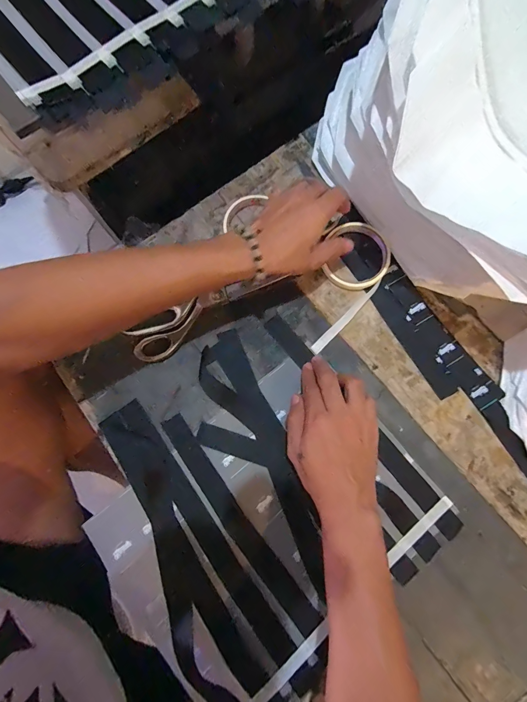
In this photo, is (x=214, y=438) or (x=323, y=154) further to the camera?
(x=323, y=154)

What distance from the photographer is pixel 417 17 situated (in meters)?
0.264

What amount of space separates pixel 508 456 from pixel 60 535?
21.53 inches

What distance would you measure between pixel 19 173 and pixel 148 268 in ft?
3.098

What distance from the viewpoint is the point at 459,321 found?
41.0cm

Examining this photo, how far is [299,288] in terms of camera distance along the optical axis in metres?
0.417

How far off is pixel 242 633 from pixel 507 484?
0.332 m

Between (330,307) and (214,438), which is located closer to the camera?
(214,438)

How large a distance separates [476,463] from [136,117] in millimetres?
596

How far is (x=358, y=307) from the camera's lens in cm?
41.0

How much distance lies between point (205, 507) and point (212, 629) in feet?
0.370

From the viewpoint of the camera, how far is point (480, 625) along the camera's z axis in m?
0.337

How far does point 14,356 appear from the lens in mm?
240

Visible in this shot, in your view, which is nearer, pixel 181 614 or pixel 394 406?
pixel 181 614

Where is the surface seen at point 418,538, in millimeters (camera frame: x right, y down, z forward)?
(170, 207, 351)

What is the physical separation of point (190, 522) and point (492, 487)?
1.132 feet

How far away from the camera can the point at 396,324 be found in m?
0.412

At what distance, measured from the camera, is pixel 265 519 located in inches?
13.85

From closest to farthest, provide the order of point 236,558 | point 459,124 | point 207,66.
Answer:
point 459,124 → point 236,558 → point 207,66

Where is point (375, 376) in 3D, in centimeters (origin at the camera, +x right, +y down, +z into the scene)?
(13.9, 3.2, 39.7)

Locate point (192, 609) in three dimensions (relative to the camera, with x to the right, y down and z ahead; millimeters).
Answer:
(-71, 262, 323)

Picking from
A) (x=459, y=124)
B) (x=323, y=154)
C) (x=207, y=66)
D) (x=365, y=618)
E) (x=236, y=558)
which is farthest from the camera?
(x=323, y=154)

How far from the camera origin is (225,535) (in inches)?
13.68
